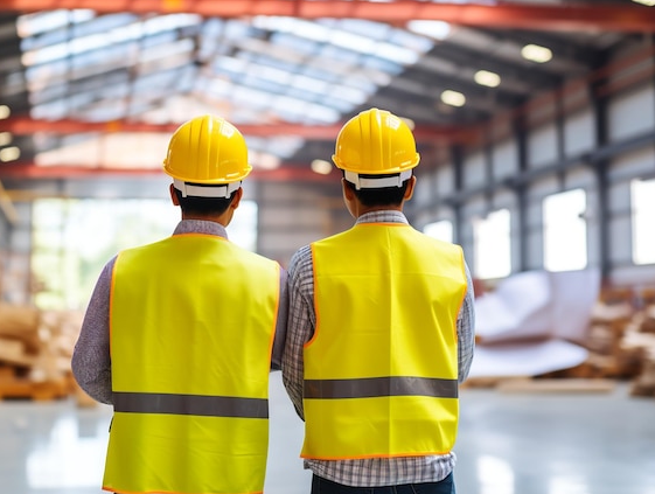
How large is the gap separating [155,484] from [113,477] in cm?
12

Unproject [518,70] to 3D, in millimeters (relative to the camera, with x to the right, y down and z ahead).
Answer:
(5166, -4758, 22739)

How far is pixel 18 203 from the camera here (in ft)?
108

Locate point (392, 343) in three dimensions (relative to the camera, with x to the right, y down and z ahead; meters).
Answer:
(0.17, 0.25, 2.18)

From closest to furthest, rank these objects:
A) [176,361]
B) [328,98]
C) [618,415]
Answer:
[176,361] → [618,415] → [328,98]

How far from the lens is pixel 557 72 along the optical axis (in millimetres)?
22222

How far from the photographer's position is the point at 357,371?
2181 mm

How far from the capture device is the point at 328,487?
2173 mm

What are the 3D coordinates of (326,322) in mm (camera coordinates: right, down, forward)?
(-3, 198, 2188)

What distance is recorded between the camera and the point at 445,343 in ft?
7.33

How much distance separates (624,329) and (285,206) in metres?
21.3

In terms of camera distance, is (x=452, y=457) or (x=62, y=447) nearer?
(x=452, y=457)

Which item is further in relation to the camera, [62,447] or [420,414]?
[62,447]

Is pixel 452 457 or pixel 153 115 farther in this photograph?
pixel 153 115

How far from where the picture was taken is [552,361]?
44.6 ft

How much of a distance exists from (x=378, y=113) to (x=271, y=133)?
24651 millimetres

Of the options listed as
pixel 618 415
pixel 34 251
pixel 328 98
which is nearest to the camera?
pixel 618 415

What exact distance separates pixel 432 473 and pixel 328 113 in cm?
2733

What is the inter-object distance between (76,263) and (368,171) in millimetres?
31794

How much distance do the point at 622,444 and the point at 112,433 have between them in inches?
264

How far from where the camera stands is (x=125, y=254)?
222 cm

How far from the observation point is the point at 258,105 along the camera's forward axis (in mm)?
30242

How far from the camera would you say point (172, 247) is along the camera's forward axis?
87.4 inches
